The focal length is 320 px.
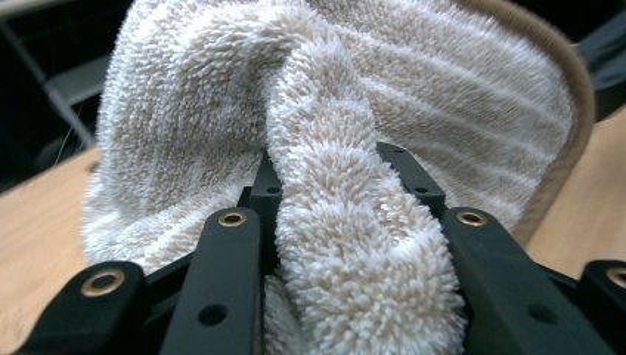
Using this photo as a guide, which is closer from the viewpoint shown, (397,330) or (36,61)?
(397,330)

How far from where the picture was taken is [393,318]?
5.8cm

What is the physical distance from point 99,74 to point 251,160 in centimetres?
204.9

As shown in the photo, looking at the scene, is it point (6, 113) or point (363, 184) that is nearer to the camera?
point (363, 184)

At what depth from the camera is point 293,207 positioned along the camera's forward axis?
2.76 inches

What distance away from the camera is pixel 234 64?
2.96 inches

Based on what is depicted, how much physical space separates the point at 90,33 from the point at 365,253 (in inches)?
84.73

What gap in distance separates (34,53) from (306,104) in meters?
2.02

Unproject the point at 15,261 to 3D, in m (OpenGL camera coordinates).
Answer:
(-0.275, -0.077, -0.294)

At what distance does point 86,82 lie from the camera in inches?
65.72

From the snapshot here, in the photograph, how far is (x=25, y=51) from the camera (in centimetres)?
144.9

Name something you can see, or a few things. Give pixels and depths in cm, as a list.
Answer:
- towel [355,111]: 8.0 cm

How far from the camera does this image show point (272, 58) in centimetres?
7.6

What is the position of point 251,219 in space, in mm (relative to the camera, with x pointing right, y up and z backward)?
(-14, -10, -74)

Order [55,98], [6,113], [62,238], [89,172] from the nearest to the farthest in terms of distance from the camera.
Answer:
[62,238]
[89,172]
[6,113]
[55,98]

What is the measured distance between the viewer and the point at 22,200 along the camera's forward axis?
1.196 feet

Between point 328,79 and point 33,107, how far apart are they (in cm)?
206.3

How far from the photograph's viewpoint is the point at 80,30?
164.3 cm
